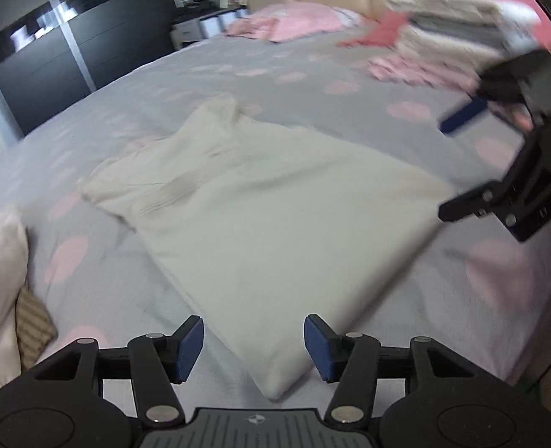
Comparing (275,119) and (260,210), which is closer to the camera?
(260,210)

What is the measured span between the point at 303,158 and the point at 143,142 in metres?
0.337

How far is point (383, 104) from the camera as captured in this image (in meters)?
0.432

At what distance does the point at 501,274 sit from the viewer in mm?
197

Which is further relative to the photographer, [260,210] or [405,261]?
[260,210]

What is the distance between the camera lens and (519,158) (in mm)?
143

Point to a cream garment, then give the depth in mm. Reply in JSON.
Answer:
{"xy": [275, 210], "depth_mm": 274}

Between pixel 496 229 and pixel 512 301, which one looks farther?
pixel 496 229

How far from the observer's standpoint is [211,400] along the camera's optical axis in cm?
17.7

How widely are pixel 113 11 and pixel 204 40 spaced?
1.059 metres

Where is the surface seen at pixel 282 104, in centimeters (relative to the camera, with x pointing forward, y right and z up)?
(49.7, 1.3, 19.9)

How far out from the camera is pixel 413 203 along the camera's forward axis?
0.828 feet

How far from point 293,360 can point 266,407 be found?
3.5 cm

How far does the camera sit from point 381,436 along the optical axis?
4.8 cm

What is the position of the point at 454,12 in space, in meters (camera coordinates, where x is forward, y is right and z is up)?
(0.345, 0.280, 0.332)

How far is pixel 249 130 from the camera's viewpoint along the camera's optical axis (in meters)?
0.419

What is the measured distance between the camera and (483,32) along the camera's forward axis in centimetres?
33.3

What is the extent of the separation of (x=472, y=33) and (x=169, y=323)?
55.7 centimetres
